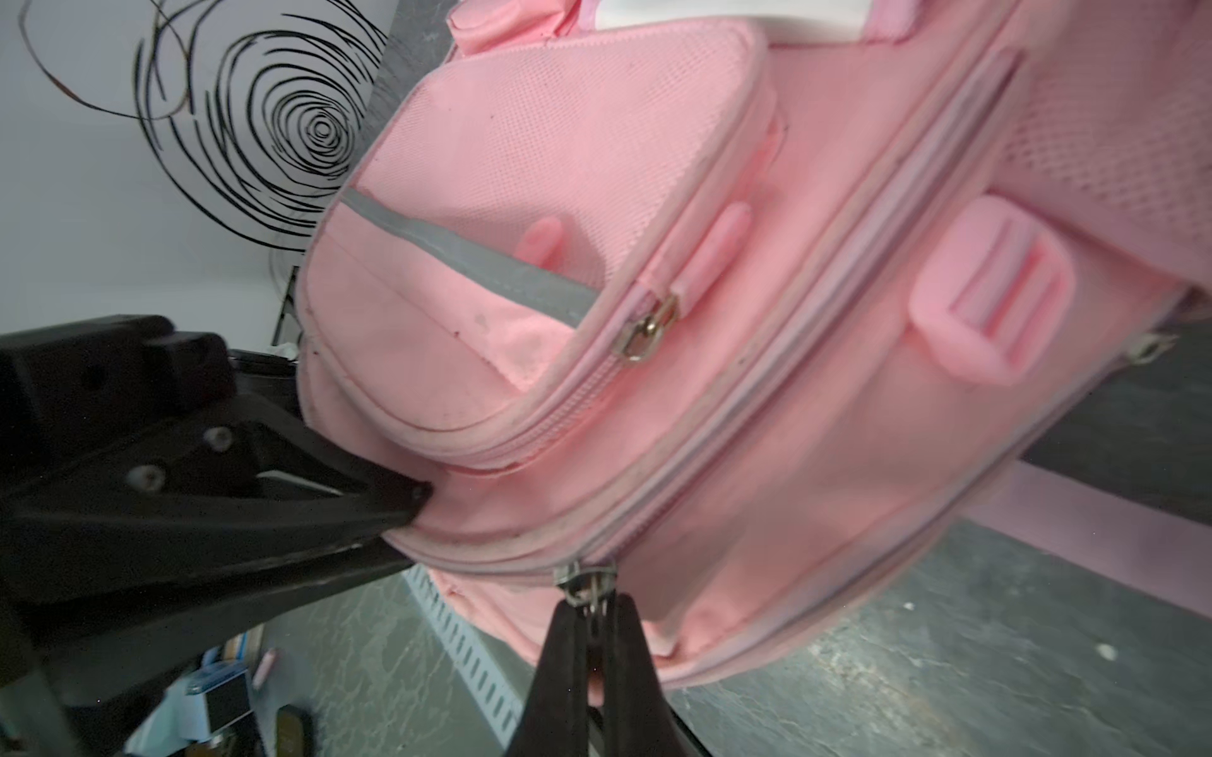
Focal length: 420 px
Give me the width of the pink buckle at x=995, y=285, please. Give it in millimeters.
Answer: 27 mm.
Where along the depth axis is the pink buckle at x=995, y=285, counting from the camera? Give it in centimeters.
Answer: 8.1 cm.
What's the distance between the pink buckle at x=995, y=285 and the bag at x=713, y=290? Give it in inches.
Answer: 2.1 in.
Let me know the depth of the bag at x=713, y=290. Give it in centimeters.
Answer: 9.3 cm.
